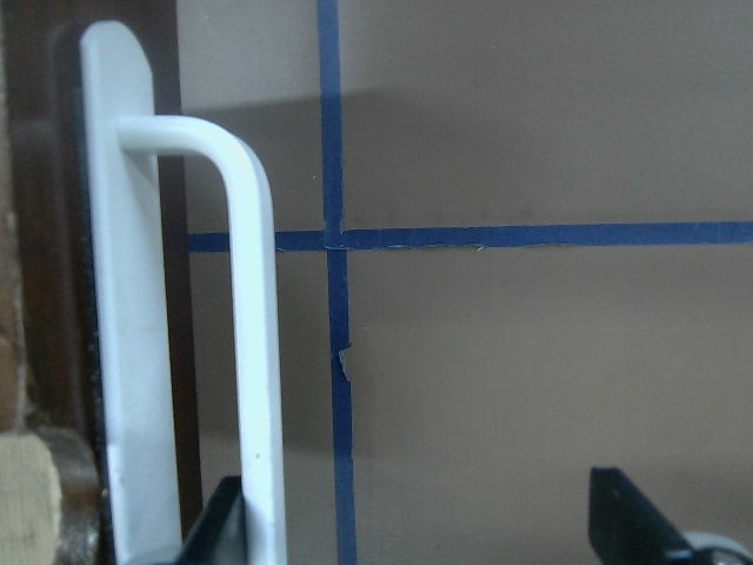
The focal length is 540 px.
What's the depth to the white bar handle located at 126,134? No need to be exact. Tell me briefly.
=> It's about 138 millimeters away.
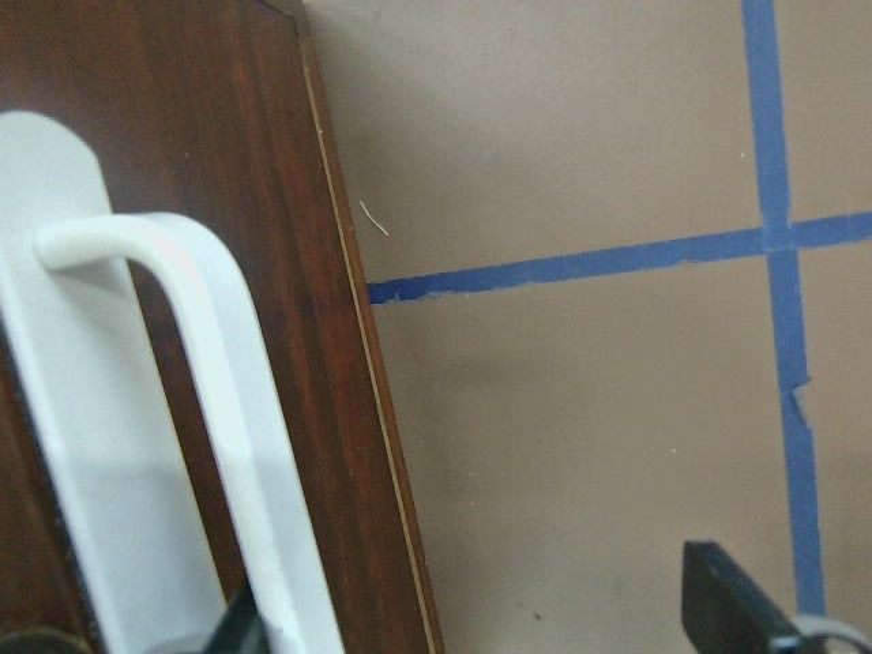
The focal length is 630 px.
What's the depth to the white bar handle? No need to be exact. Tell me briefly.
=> It's about 123 millimeters away.
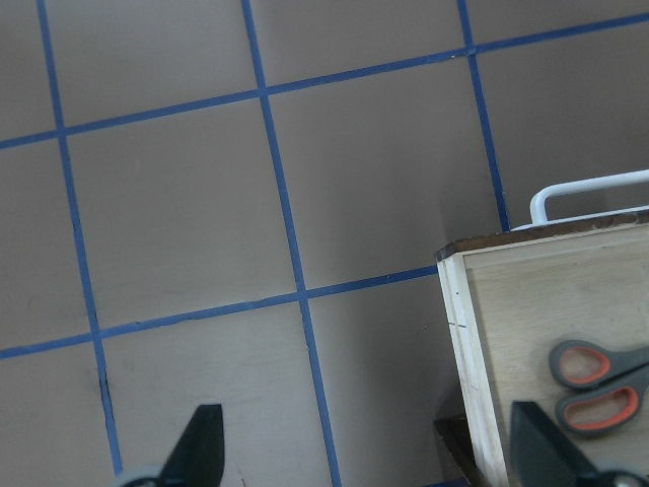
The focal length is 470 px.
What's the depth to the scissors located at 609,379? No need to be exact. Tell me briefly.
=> It's about 397 millimeters away.
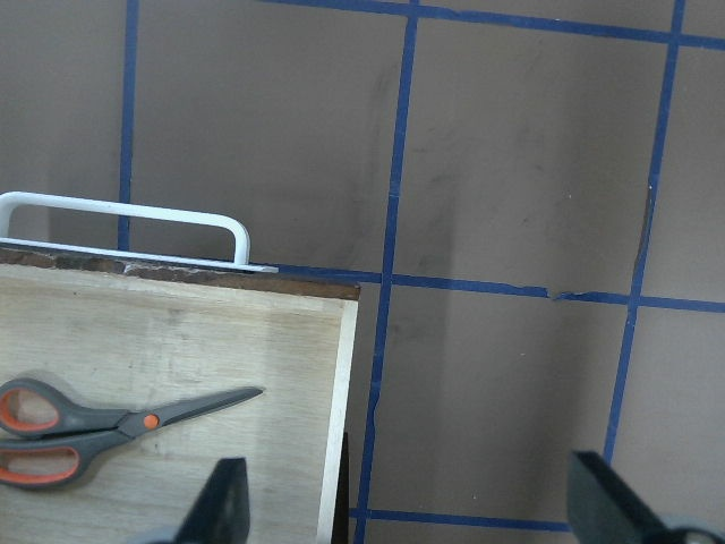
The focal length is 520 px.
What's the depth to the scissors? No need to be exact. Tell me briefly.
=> It's about 366 millimeters away.
